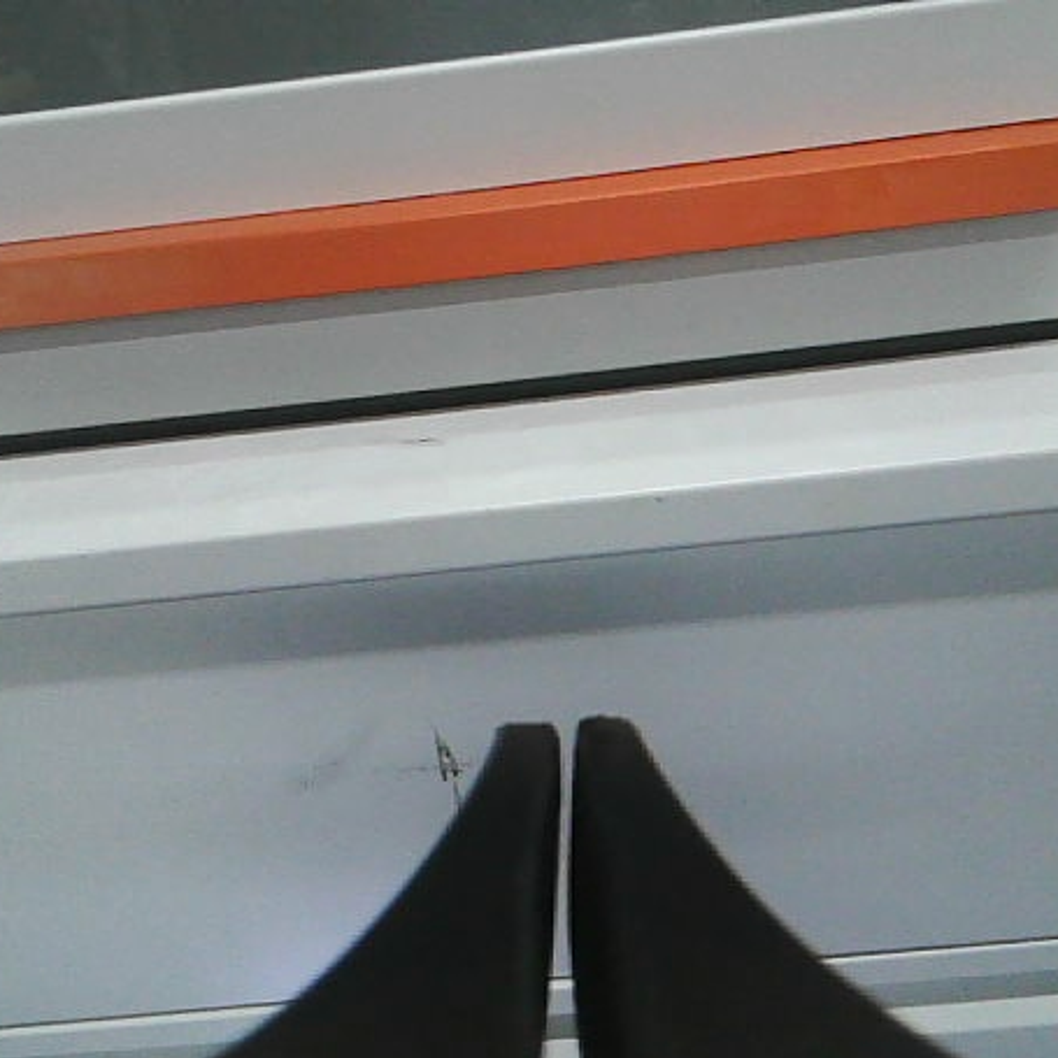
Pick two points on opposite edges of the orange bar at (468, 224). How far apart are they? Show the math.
True span ≈ 2.7 cm
Edge pixels: (465, 192), (475, 278)
Apparent span = sqrt((475 - 465)^2 + (278 - 192)^2) = 87 px
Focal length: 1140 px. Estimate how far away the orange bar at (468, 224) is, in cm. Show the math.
Depth = focal length * true span / apparent span = 1140 * 2.7 / 87 = 35.4 cm
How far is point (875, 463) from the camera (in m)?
0.340
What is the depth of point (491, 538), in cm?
34.7
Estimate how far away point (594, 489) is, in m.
0.344
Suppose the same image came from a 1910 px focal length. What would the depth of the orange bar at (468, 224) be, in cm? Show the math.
Depth = focal length * true span / apparent span = 1910 * 2.7 / 87 = 59.3 cm
